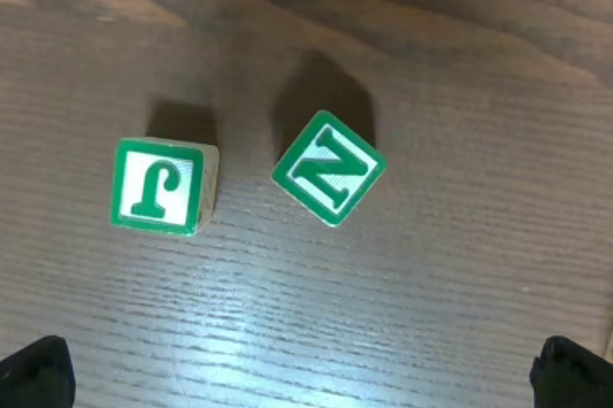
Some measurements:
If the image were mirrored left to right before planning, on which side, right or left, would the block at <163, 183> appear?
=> right
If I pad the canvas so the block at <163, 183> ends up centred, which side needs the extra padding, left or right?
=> left
